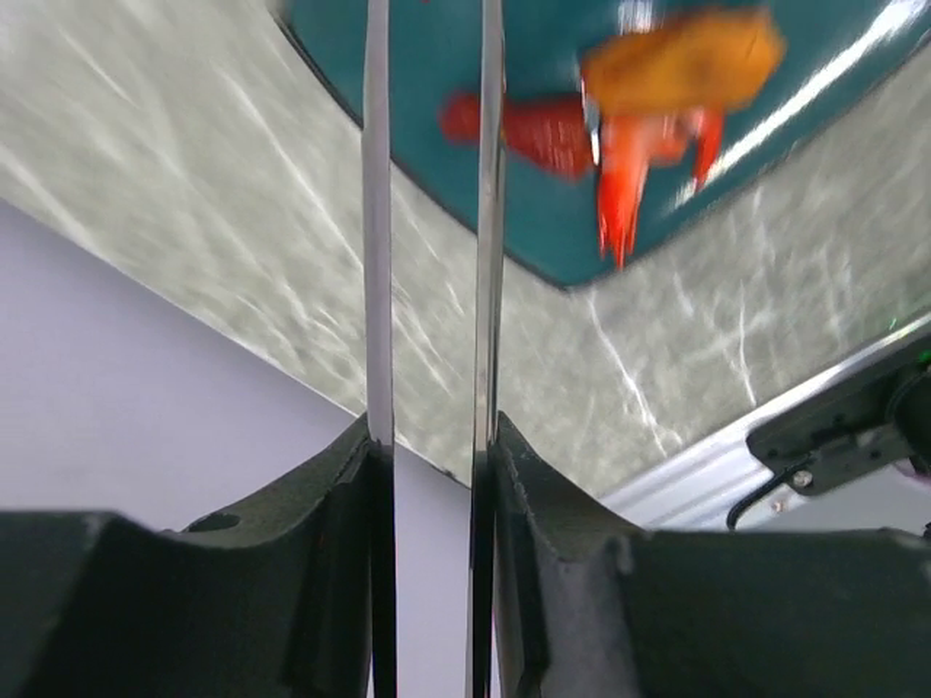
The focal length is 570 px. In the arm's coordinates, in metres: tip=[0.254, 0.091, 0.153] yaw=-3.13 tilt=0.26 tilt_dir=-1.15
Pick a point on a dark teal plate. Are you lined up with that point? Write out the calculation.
Dark teal plate: pixel (848, 44)
Spot straight below the gripper: (483, 222)
Gap right in the picture ≈ 0.126 m
Gap up in the picture ≈ 0.073 m
Picture right, in the arm's axes = (cos(yaw), sin(yaw)) = (cos(-3.13), sin(-3.13)) = (-1.000, -0.012)
Picture up, in the arm's axes = (-sin(yaw), cos(yaw)) = (0.012, -1.000)
Move = gap right · picture right + gap up · picture up = 0.126 · (-1.000, -0.012) + 0.073 · (0.012, -1.000) = (-0.125, -0.075) m
Target = tip + move = (0.254, 0.091) + (-0.125, -0.075) = (0.129, 0.016) m
Length of the move = √((-0.125)² + (-0.075)²) = 0.146 m
Lined up (within 0.02 m)? 0.146 ≥ 0.02, so no
